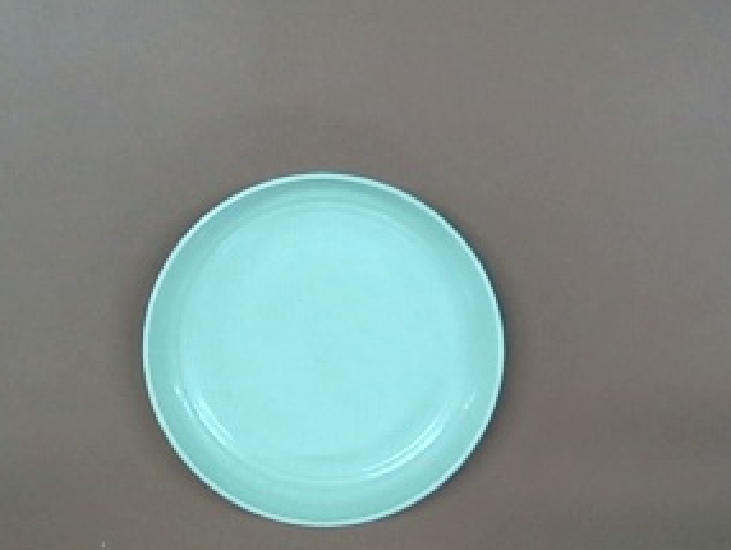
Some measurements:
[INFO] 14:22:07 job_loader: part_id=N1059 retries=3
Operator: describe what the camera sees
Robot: An empty round mint-green plate sits on a plain brown-grey surface.
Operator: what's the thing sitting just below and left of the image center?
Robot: a plate
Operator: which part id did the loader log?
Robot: The loader logged part id N1059.
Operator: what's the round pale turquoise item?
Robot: a shallow plate
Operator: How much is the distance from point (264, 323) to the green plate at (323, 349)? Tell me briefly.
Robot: Looks like 3.6 cm.
